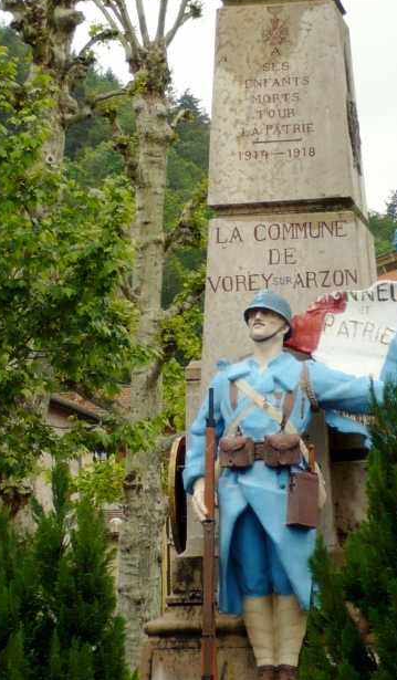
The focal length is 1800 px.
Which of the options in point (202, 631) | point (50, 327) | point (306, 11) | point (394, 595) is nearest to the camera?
point (394, 595)

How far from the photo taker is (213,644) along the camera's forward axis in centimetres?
784

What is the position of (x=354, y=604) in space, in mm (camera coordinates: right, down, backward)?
(567, 960, -6560)

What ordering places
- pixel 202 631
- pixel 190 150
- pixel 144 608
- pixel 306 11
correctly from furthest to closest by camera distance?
pixel 190 150, pixel 144 608, pixel 306 11, pixel 202 631

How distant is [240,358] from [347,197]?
99 cm

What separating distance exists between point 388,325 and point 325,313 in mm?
319

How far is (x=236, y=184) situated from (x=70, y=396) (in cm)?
4242

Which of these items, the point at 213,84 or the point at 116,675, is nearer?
the point at 116,675

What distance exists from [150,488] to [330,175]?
53.3ft

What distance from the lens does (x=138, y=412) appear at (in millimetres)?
25225

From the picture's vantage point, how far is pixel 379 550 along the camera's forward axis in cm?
643

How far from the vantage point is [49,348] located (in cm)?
2066

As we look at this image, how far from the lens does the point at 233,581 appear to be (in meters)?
8.14

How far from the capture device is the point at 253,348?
29.2 ft

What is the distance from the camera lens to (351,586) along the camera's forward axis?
6.56 m

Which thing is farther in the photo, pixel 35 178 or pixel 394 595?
pixel 35 178

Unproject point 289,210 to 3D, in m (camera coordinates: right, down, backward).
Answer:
(0.47, -0.66, -9.25)

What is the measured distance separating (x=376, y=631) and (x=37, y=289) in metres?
14.3

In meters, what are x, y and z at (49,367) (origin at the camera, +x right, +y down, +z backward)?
(-1.78, 0.33, -21.65)

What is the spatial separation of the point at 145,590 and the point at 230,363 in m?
16.6

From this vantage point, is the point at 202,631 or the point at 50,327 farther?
the point at 50,327

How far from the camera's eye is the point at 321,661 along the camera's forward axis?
6.55 metres

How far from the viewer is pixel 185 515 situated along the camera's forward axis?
29.9 ft
